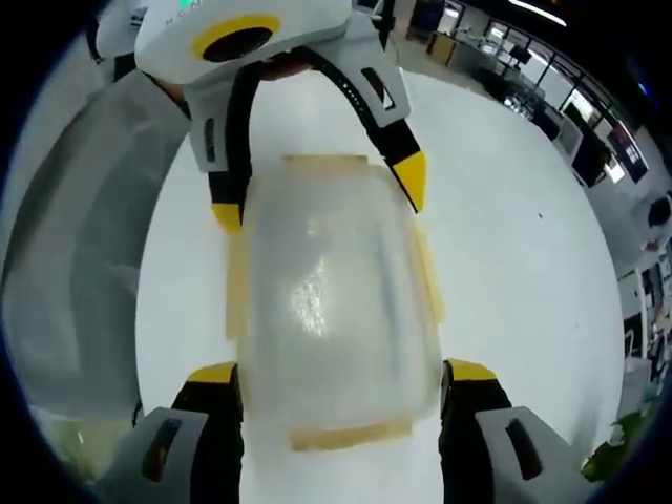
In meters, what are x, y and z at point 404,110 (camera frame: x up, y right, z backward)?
(0.078, 0.035, -0.096)

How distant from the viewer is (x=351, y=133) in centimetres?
26.9

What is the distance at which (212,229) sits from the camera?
0.196m

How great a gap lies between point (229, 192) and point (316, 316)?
102 millimetres

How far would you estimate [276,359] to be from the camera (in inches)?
5.27

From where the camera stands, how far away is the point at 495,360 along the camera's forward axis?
172 millimetres

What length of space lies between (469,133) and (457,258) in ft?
0.982

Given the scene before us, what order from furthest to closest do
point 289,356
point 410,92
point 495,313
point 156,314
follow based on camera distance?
1. point 410,92
2. point 495,313
3. point 156,314
4. point 289,356

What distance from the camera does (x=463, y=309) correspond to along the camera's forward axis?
7.51 inches

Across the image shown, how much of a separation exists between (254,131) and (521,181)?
0.472 meters

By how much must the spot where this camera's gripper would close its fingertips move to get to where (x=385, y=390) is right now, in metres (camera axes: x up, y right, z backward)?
(-0.035, 0.020, -0.002)

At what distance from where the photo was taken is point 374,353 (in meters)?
0.140

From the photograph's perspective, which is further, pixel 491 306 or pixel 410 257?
pixel 491 306

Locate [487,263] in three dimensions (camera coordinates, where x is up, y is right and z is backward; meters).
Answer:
(-0.006, 0.171, -0.215)

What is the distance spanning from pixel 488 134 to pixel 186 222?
565 mm

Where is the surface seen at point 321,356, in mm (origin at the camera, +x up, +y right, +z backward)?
(-65, -12, -136)

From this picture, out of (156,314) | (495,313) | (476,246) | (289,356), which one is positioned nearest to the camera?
(289,356)

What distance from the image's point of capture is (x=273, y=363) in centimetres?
13.3

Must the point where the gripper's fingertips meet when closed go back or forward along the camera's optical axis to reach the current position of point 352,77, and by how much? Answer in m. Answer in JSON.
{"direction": "back", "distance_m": 0.046}

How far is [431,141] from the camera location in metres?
0.290

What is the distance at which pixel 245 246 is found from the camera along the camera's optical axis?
16.8 centimetres

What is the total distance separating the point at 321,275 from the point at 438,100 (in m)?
0.492

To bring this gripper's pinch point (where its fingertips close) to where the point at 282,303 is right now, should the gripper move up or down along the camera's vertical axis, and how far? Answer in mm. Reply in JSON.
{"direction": "up", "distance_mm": 23}

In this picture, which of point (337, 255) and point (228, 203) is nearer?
point (228, 203)

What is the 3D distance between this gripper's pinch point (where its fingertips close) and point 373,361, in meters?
0.021

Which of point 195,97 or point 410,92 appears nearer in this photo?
point 195,97

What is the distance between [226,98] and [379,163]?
0.204 m
